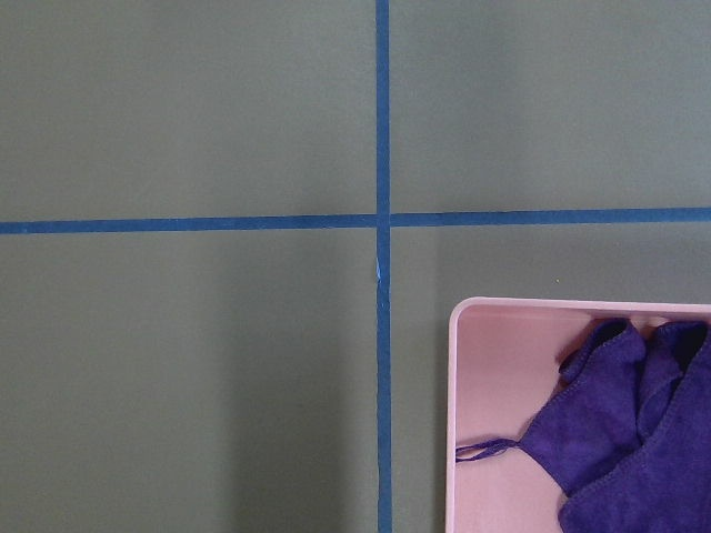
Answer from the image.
Question: Please tell me the depth of the spot at pixel (423, 132) as seen from the camera. Use cm. Just the number.
Answer: 39.2

Question: Work out how far the spot at pixel (670, 418) is from the camera's viewpoint. Use cm. Just the number.
Answer: 33.0

Question: camera to the spot at pixel (337, 89) distance pls
Use cm. Just the number.
Answer: 40.1

Question: The spot at pixel (670, 418) to the spot at pixel (532, 142), how far? Use cm. Just the number.
Answer: 21.0

Question: Find the depth of the spot at pixel (570, 50). Use cm. Just the number.
Answer: 38.6

